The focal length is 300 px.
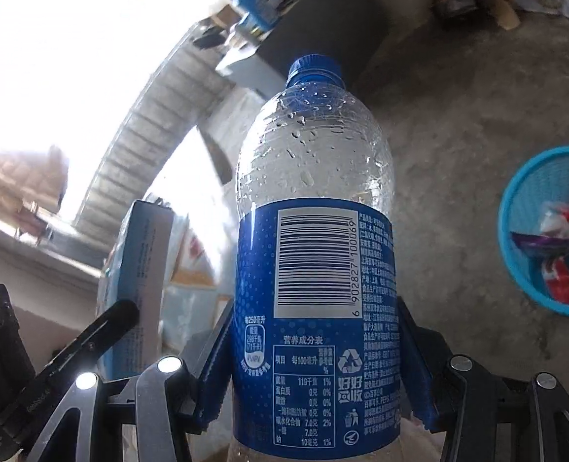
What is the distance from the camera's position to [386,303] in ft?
0.30

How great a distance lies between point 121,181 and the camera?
7.107 feet

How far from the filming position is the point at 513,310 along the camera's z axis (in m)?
0.44

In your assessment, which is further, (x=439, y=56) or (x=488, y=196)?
(x=439, y=56)

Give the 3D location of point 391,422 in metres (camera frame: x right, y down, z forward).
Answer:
(0.033, 0.063, 0.080)

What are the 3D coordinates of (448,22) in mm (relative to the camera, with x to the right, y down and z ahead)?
(545, -737, 756)

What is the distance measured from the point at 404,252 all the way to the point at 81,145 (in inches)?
92.20

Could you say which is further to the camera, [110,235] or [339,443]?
[110,235]

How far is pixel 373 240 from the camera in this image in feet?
0.31

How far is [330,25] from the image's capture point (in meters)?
0.87

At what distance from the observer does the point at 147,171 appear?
87.89 inches

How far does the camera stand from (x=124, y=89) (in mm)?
1900

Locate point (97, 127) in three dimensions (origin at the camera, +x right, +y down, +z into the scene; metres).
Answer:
(-1.458, -0.780, 1.911)

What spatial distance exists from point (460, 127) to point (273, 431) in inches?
32.17

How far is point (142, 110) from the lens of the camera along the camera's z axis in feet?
6.30

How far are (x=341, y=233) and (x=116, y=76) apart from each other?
2.46 meters

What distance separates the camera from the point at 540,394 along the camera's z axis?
50 millimetres

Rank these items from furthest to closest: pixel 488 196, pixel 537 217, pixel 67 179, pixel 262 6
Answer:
pixel 67 179 > pixel 262 6 > pixel 488 196 > pixel 537 217

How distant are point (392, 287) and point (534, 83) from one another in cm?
85.9

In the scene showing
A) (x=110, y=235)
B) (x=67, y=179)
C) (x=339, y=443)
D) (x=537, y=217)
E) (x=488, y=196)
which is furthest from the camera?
(x=110, y=235)

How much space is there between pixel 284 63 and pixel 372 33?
1.428 feet

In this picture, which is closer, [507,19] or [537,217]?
[537,217]

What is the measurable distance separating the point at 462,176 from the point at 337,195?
670 millimetres
